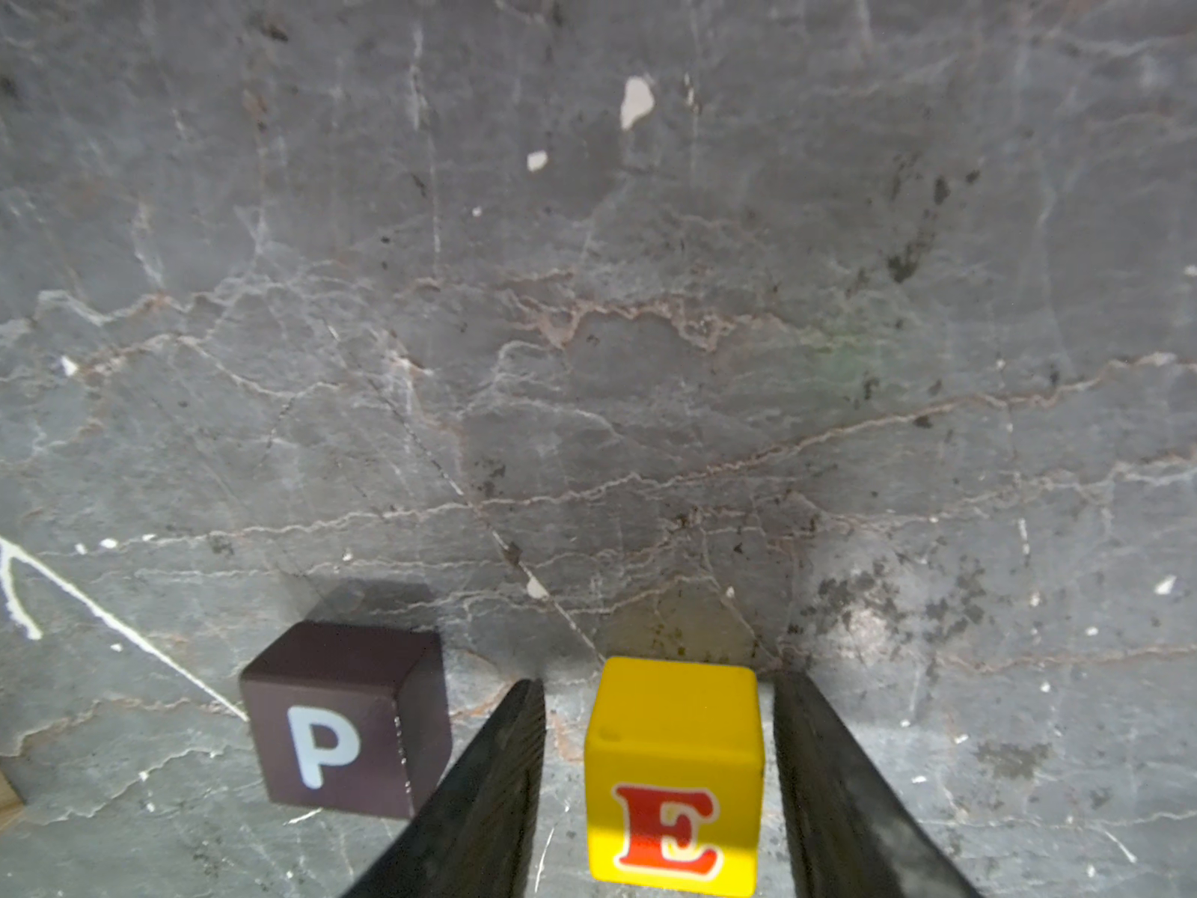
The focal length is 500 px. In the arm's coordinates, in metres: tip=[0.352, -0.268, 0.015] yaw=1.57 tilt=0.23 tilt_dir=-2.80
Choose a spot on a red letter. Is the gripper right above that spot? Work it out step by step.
Red letter: pixel (661, 812)
Where the gripper would land: (659, 712)
Offset right in the image ≈ 0.001 m
Offset up in the image ≈ -0.005 m
Image right, in the arm's axes = (cos(yaw), sin(yaw)) = (cos(1.57), sin(1.57)) = (0.001, 1.000)
Image up, in the arm's axes = (-sin(yaw), cos(yaw)) = (-1.000, 0.001)
Move = offset right × image right + offset up × image up = 0.001 × (0.001, 1.000) + (-0.005) × (-1.000, 0.001) = (0.005, 0.001) m
New position = tip + move = (0.352, -0.268) + (0.005, 0.001) = (0.357, -0.267) m
Distance to move = √(0.005² + 0.001²) = 0.005 m
Lined up (within 0.02 m)? 0.005 < 0.02, so yes
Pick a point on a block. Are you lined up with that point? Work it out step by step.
Block: pixel (676, 734)
Where the gripper would land: (659, 712)
Offset right in the image ≈ 0.004 m
Offset up in the image ≈ 0.007 m, ignoring height (the point only appears below the landing spot because of the viewpoint)
Image right, in the arm's axes = (cos(yaw), sin(yaw)) = (cos(1.57), sin(1.57)) = (0.001, 1.000)
Image up, in the arm's axes = (-sin(yaw), cos(yaw)) = (-1.000, 0.001)
Move = offset right × image right + offset up × image up = 0.004 × (0.001, 1.000) + 0.007 × (-1.000, 0.001) = (-0.007, 0.004) m
New position = tip + move = (0.352, -0.268) + (-0.007, 0.004) = (0.345, -0.264) m
Distance to move = √((-0.007)² + 0.004²) = 0.008 m
Lined up (within 0.02 m)? 0.008 < 0.02, so yes
